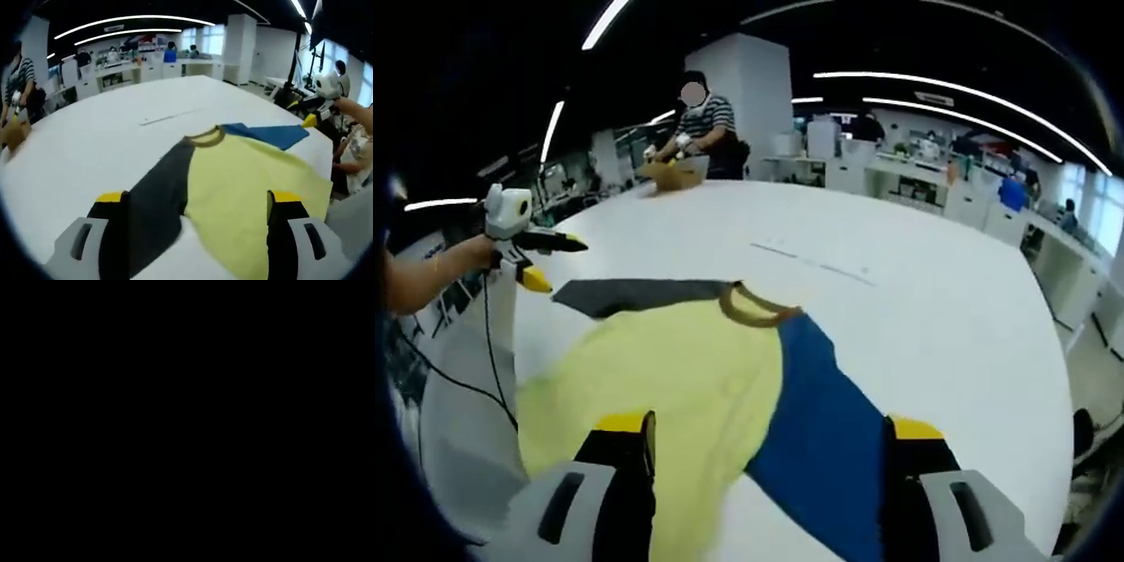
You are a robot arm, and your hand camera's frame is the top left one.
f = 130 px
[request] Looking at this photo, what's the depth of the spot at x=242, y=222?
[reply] 188 millimetres
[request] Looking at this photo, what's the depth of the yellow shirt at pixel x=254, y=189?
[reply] 242 millimetres
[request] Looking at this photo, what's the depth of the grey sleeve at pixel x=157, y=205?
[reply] 219 millimetres
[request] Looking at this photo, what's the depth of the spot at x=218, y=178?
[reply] 268 millimetres
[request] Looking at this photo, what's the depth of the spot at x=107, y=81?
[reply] 3640 millimetres
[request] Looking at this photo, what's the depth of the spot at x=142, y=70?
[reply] 1935 millimetres
